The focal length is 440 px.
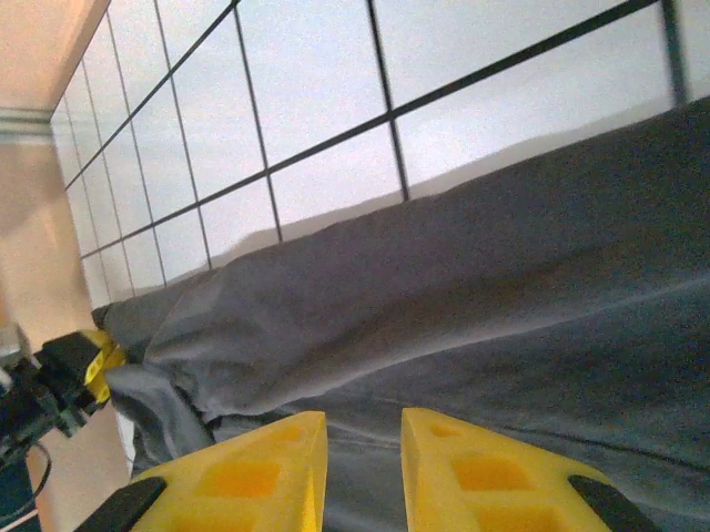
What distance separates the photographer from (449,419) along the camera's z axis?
83 mm

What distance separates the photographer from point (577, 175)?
0.14 meters

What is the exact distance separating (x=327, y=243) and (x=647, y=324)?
0.14m

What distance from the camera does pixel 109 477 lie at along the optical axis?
66.6 cm

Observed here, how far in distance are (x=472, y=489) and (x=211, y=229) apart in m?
0.29

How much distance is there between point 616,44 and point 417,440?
126mm

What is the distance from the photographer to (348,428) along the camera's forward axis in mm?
230

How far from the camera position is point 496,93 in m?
0.15

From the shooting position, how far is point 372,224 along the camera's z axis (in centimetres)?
20.3

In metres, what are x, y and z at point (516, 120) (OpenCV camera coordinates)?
(0.056, -0.052, 0.151)

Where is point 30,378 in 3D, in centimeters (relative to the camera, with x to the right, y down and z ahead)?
(-31.0, 10.3, 41.4)

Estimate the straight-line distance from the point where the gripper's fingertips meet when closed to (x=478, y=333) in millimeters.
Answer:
83

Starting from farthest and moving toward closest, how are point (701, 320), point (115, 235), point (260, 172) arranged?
point (115, 235) > point (260, 172) > point (701, 320)

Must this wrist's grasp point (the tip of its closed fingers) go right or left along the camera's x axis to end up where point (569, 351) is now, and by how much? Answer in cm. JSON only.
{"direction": "right", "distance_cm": 7.2}

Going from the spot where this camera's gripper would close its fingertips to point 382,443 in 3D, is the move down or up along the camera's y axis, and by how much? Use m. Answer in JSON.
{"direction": "down", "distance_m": 0.055}

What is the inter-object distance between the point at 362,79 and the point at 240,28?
10.8 cm

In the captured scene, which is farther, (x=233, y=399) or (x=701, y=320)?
(x=233, y=399)

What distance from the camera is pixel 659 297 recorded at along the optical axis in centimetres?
12.7

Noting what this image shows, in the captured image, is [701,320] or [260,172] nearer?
[701,320]

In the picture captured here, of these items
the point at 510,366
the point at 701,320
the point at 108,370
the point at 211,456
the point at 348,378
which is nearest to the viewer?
the point at 211,456

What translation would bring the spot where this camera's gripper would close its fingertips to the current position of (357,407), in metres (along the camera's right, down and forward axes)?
(0.000, 0.038, 0.138)

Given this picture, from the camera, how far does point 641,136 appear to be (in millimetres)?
123

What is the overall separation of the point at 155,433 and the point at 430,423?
41.8cm

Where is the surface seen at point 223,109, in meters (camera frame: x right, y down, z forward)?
(-0.085, -0.105, 0.283)

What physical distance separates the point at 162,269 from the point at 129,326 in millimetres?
95

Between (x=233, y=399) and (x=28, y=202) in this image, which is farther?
(x=28, y=202)

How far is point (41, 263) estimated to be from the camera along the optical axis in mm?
635
